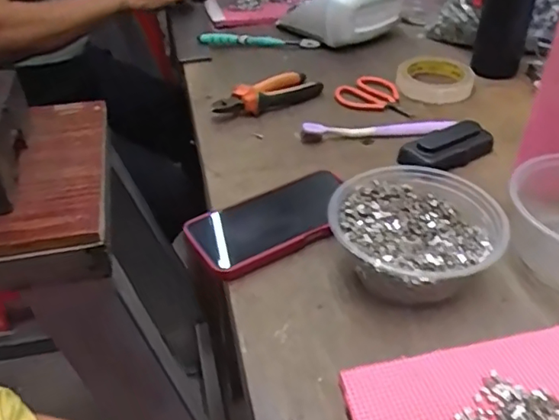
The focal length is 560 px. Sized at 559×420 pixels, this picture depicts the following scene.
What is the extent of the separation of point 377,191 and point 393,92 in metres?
0.276

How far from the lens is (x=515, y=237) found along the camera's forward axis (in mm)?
495

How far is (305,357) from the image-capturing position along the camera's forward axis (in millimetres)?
422

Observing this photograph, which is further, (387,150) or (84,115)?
(84,115)

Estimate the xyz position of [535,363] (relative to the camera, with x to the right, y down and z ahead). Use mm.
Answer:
(176, 105, 385)

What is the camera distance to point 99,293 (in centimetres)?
66.1

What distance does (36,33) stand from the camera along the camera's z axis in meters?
0.976

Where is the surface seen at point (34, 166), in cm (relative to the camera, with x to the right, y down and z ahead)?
(-29.7, -5.2, 68.0)

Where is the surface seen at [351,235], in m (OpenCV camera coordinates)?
(0.059, 0.021, 0.453)

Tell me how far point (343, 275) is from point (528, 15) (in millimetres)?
492

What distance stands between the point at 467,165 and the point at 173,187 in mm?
793

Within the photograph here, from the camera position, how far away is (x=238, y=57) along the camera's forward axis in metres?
0.835

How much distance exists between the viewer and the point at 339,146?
0.653 m

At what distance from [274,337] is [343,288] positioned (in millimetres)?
81

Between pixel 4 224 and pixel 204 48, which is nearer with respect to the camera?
pixel 4 224

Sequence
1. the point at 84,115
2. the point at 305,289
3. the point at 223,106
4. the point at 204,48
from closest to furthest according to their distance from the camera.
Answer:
the point at 305,289 → the point at 223,106 → the point at 84,115 → the point at 204,48

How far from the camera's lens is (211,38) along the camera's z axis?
86.8cm

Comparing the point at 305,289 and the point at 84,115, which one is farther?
the point at 84,115

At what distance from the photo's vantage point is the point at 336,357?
41.7cm

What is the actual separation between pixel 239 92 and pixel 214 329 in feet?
1.847

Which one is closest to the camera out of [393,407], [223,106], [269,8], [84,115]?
[393,407]

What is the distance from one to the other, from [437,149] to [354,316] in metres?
0.232

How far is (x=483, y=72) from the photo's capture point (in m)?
0.785
